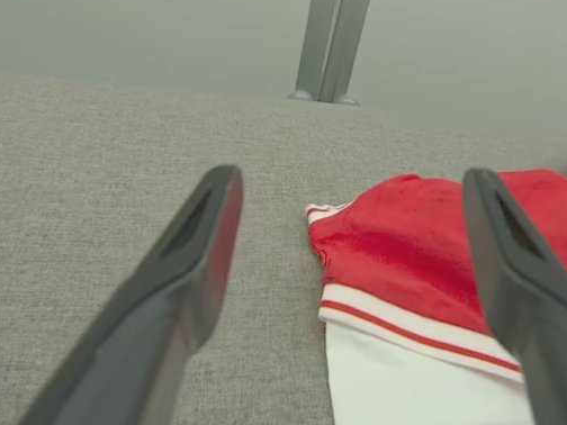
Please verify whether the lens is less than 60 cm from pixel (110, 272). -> Yes
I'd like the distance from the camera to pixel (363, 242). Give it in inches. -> Approx. 10.9 in
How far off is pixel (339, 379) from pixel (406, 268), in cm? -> Approx. 6.9 cm
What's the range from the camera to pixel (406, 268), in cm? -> Approx. 26.9 cm
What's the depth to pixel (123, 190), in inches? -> Approx. 11.9 in
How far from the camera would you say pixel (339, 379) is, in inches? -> Approx. 9.0 in
